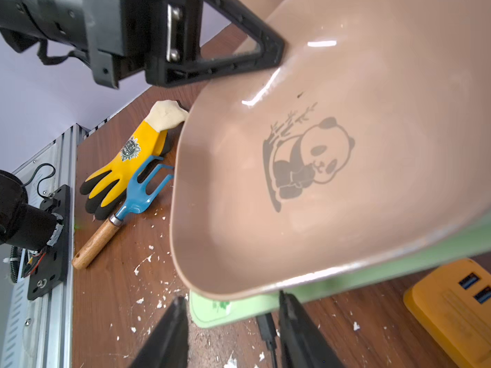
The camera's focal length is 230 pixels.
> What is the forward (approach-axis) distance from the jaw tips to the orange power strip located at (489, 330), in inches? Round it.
1
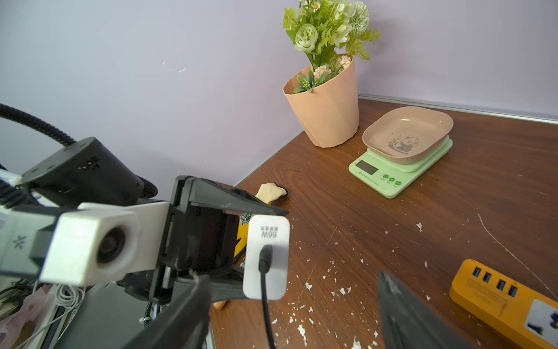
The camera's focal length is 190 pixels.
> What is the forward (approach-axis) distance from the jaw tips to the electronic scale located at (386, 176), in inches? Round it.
12
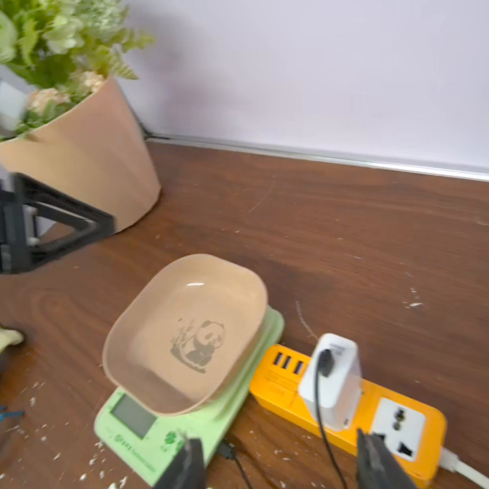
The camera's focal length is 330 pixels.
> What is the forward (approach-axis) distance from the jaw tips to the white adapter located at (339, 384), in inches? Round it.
4
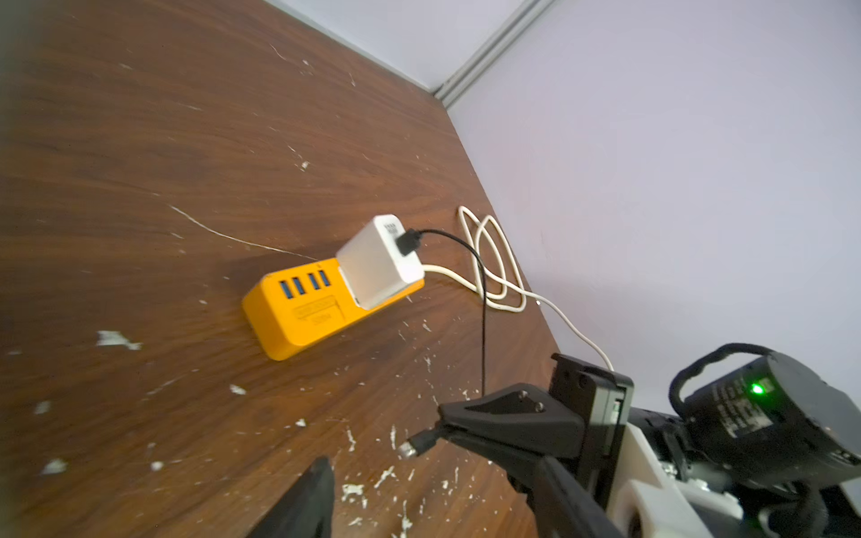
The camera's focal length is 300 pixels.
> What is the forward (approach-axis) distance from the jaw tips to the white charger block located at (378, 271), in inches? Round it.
5
